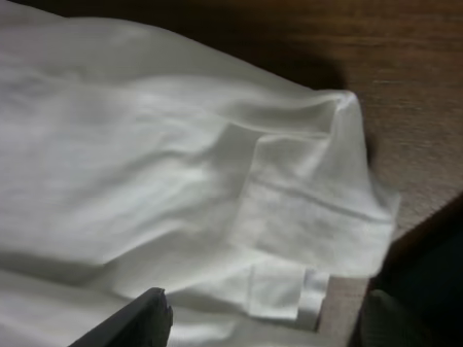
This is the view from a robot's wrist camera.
Is the pointing axis of your fingers within 28 millimeters of the white cloth seen at (x=149, y=168)? Answer in JSON.

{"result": false}

Along the gripper's forward direction, how far do the fingertips have left to the white cloth seen at (x=149, y=168), in mm? Answer in JSON.

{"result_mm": 62}

